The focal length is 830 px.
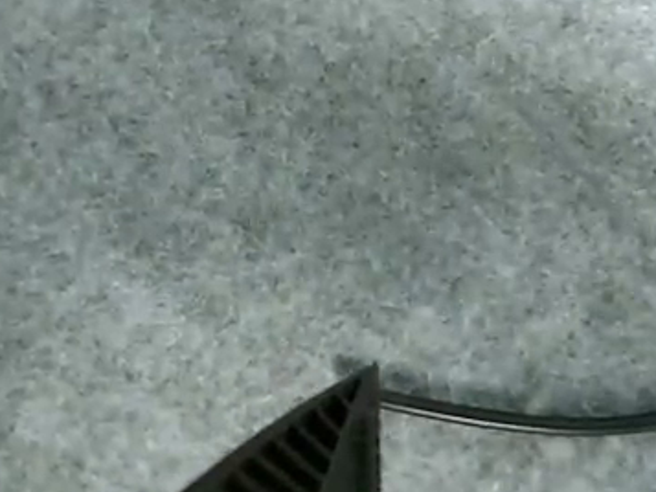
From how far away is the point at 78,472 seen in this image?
0.526 ft

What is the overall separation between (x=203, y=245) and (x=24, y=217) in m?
0.034

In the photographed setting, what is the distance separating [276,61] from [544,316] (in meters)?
0.074

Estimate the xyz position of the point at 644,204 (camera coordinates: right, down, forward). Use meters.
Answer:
(0.065, -0.009, 0.166)

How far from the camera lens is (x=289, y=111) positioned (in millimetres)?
170

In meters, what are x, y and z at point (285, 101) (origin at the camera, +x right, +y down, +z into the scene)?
(-0.008, -0.029, 0.170)

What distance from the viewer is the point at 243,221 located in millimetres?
167

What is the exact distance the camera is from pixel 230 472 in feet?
0.349

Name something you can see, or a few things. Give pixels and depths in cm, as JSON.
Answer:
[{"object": "thin black lead", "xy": [649, 417], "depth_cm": 15.5}]

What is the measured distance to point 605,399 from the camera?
159mm

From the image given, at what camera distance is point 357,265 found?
16.5 cm

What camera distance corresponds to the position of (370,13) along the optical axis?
0.172m

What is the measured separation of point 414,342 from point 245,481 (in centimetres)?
6.4

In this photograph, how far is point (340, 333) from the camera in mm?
163

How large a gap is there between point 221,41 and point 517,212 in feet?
0.225
